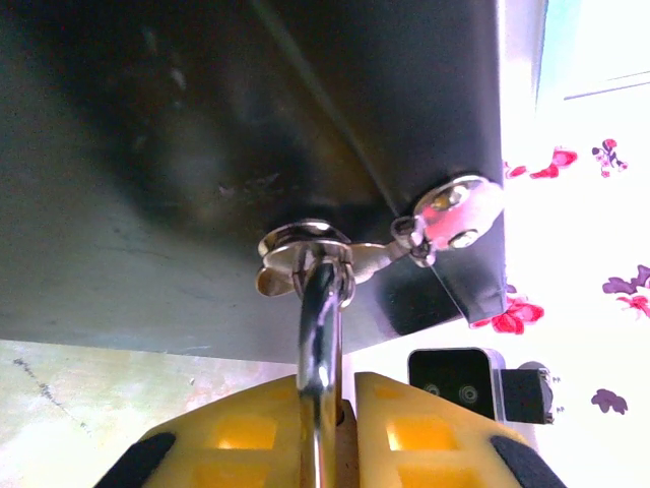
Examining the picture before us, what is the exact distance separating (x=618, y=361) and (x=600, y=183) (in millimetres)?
283

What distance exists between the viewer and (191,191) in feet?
0.21

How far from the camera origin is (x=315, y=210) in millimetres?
71

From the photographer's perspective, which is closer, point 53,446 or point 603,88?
point 53,446

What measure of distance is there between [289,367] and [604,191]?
2.100 ft

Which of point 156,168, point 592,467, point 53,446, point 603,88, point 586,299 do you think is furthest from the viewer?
point 603,88

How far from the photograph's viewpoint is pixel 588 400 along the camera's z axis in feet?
1.88

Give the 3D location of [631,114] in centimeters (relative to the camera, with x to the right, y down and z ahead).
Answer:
(51.5, -21.7, 66.4)

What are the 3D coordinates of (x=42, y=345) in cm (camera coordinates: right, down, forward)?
(-8.5, 3.1, 11.9)

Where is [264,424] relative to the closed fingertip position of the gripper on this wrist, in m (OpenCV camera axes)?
(-0.012, 0.002, -0.025)

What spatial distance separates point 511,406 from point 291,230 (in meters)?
0.15

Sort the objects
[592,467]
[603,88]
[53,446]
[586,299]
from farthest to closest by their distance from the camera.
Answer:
[603,88]
[586,299]
[592,467]
[53,446]

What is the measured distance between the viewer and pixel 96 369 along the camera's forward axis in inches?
5.30

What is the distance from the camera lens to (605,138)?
669 mm

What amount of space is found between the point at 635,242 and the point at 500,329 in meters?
0.24

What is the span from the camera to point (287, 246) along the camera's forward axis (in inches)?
2.90

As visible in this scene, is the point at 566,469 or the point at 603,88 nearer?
the point at 566,469

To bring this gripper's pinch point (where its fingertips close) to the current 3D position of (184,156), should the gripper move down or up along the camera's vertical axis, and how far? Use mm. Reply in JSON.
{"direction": "up", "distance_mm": 43}

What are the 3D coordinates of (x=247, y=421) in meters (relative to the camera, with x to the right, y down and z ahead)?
(-0.014, 0.032, 0.071)

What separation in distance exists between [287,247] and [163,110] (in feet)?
0.10

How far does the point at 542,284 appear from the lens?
25.24 inches

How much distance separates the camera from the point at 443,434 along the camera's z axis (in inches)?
2.74

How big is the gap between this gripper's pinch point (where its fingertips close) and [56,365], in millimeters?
89

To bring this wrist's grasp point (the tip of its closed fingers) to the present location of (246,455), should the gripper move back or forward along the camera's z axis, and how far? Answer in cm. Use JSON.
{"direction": "back", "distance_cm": 3.6}

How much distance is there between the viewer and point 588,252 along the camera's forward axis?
0.63 metres

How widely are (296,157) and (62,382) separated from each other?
0.12 metres

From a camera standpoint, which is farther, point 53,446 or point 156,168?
point 53,446
